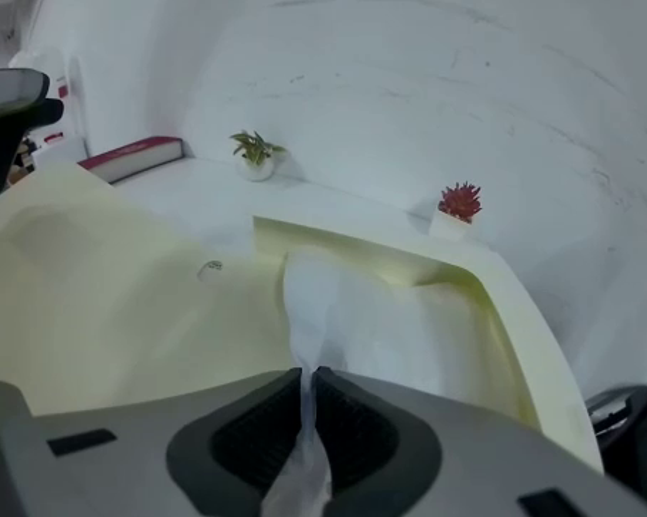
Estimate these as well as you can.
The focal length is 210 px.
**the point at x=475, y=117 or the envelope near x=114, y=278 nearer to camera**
envelope near x=114, y=278

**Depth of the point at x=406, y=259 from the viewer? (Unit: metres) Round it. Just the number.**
0.16

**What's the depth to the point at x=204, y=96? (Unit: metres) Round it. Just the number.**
0.35

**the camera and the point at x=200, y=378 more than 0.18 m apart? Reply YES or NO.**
NO

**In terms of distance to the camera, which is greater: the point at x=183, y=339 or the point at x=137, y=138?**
point at x=137, y=138

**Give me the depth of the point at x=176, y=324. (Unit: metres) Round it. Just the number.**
0.13

